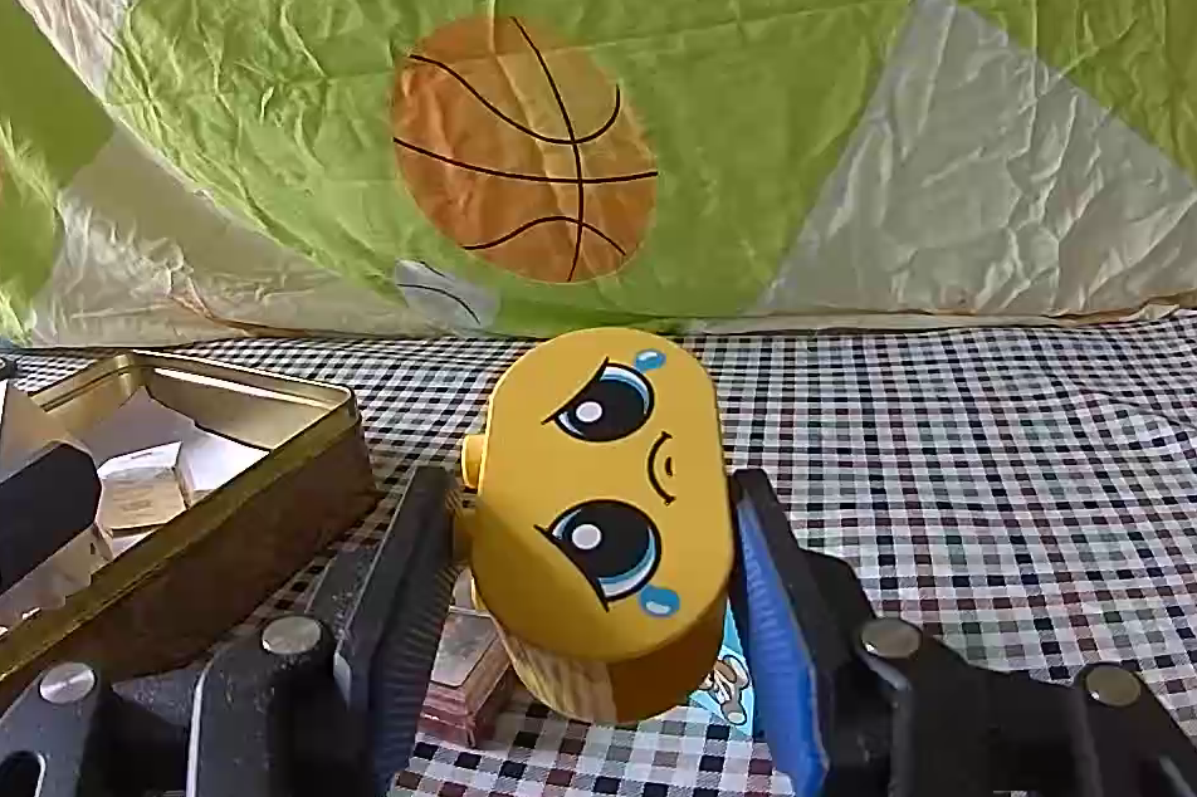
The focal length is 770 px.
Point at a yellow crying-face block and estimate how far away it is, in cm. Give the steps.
Pixel: (600, 543)
Edge pixels: (467, 542), (729, 511)
Span in the image = sqrt((729 - 467)^2 + (542 - 511)^2) = 264 px
True span ≈ 3.8 cm
Distance = focal length * true span / span in the image = 770 * 3.8 / 264 = 11.1 cm
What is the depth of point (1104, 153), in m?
0.390
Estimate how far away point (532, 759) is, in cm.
19.1
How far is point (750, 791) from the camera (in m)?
0.173
